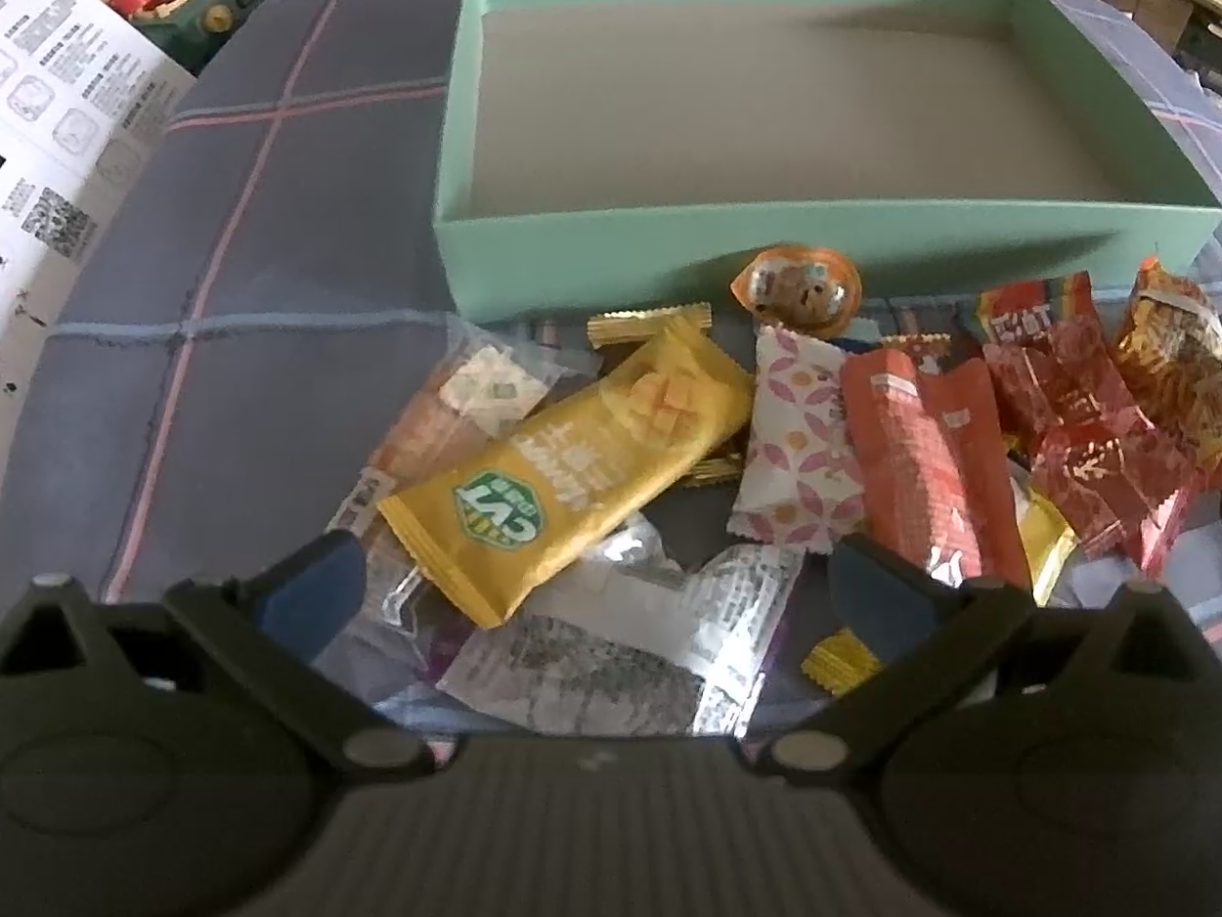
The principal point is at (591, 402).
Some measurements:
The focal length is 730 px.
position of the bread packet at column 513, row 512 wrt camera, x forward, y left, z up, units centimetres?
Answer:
(21.0, 2.4, -4.5)
